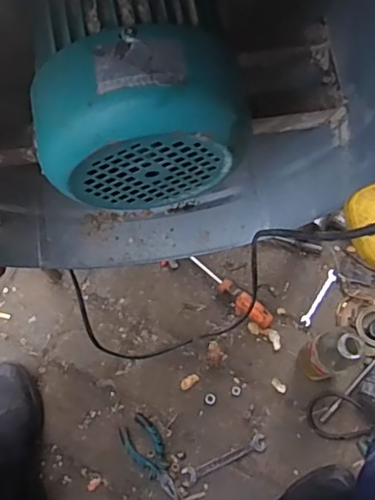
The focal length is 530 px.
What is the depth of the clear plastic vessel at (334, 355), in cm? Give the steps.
Opposite edges: (300, 370), (360, 340)
Physical span across the line of sight ≈ 10.1 cm
Apparent span = √((360 - 300)² + (370 - 340)²) = 67 px
Depth = focal length · physical span / apparent span = 530 · 10.1 / 67 = 79.9 cm
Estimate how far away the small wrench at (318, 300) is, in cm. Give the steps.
Opposite edges: (335, 270), (302, 327)
Physical span across the line of sight ≈ 11.6 cm
Apparent span = √((335 - 302)² + (327 - 270)²) = 66 px
Depth = focal length · physical span / apparent span = 530 · 11.6 / 66 = 93.2 cm
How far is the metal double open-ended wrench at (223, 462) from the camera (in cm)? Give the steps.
Opposite edges: (181, 482), (266, 441)
Physical span across the line of sight ≈ 15.0 cm
Apparent span = √((266 - 181)² + (482 - 441)²) = 94 px
Depth = focal length · physical span / apparent span = 530 · 15.0 / 94 = 84.6 cm
